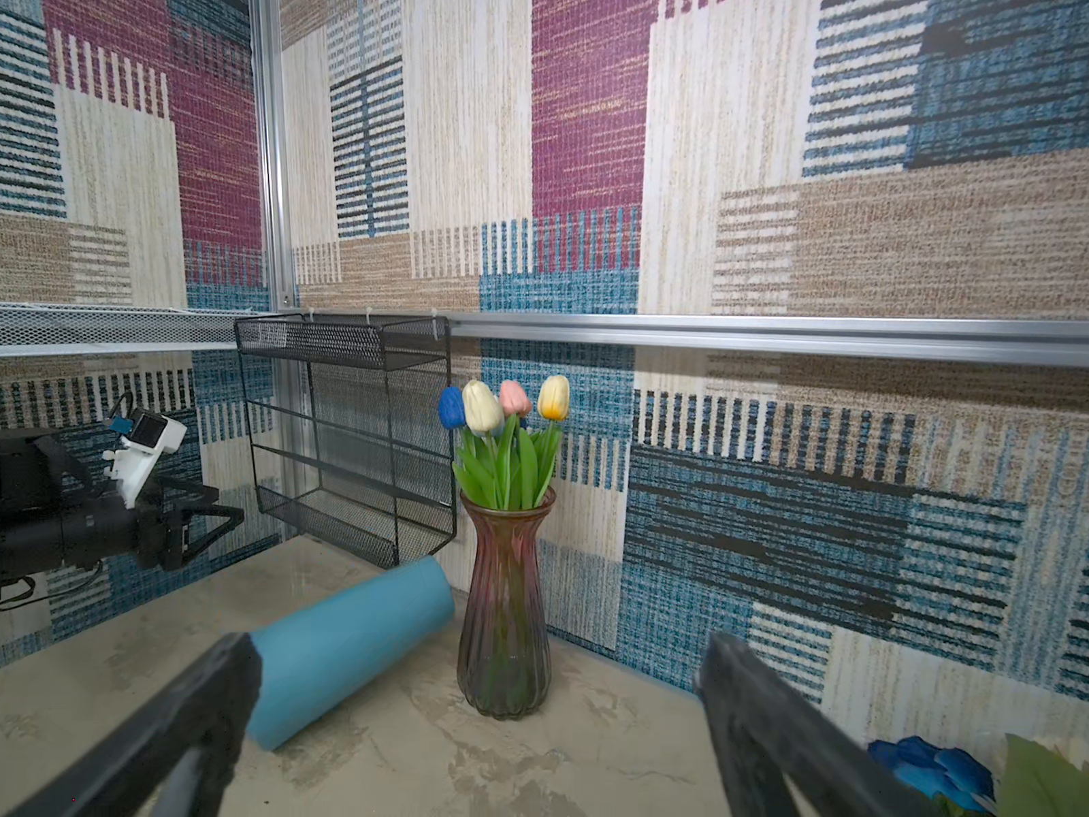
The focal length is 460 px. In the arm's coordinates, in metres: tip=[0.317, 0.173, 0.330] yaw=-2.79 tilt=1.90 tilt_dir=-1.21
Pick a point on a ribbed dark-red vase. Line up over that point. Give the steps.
Ribbed dark-red vase: pixel (504, 621)
Going straight down, the gripper lands: below the picture
Offset right in the picture ≈ 0.033 m
Offset up in the picture ≈ 0.347 m
Picture right, in the arm's axes = (cos(yaw), sin(yaw)) = (cos(-2.79), sin(-2.79)) = (-0.939, -0.344)
Picture up, in the arm's axes = (-sin(yaw), cos(yaw)) = (0.344, -0.939)
Move = offset right × picture right + offset up × picture up = 0.033 × (-0.939, -0.344) + 0.347 × (0.344, -0.939) = (0.088, -0.337) m
Goal = tip + move = (0.317, 0.173) + (0.088, -0.337) = (0.405, -0.164) m
Length of the move = √(0.088² + (-0.337)²) = 0.348 m
Lined up already (within 0.02 m)? 0.348 ≥ 0.02, so no
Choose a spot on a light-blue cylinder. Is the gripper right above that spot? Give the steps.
Light-blue cylinder: pixel (348, 651)
Going straight down, the gripper lands: below the picture
Offset right in the picture ≈ -0.123 m
Offset up in the picture ≈ 0.337 m
Picture right, in the arm's axes = (cos(yaw), sin(yaw)) = (cos(-2.79), sin(-2.79)) = (-0.939, -0.344)
Picture up, in the arm's axes = (-sin(yaw), cos(yaw)) = (0.344, -0.939)
Move = offset right × picture right + offset up × picture up = -0.123 × (-0.939, -0.344) + 0.337 × (0.344, -0.939) = (0.231, -0.274) m
Goal = tip + move = (0.317, 0.173) + (0.231, -0.274) = (0.548, -0.101) m
Length of the move = √(0.231² + (-0.274)²) = 0.358 m
Lined up (within 0.02 m)? 0.358 ≥ 0.02, so no
